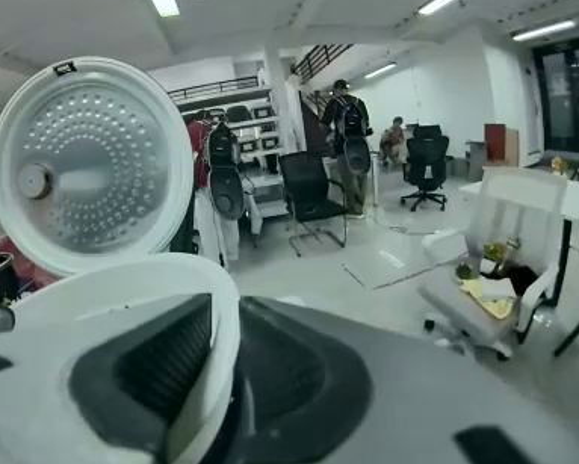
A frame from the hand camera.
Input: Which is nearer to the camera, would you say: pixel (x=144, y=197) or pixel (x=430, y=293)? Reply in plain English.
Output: In the comparison between pixel (x=144, y=197) and pixel (x=430, y=293), the closer to the camera is pixel (x=144, y=197).
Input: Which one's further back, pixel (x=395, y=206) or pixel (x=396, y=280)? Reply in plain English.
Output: Of the pair pixel (x=395, y=206) and pixel (x=396, y=280), the one farther out is pixel (x=395, y=206).
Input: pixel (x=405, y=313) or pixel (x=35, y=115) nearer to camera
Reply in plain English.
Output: Looking at pixel (x=405, y=313) and pixel (x=35, y=115), the camera sits closer to pixel (x=35, y=115).
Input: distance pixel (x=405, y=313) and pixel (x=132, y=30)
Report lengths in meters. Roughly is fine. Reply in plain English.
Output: Pixel (x=405, y=313) and pixel (x=132, y=30) sit about 3.8 metres from each other.
